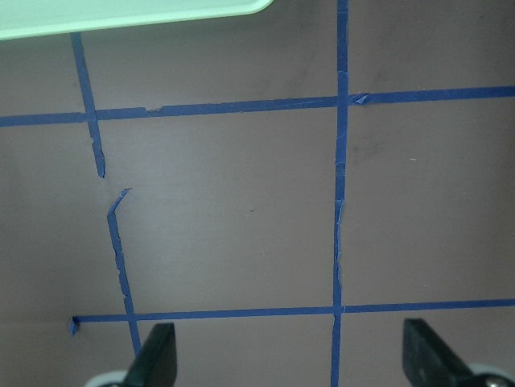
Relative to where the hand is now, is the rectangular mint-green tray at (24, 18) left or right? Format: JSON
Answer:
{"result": "left"}
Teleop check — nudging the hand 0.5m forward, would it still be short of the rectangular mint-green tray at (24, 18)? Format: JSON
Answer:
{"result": false}
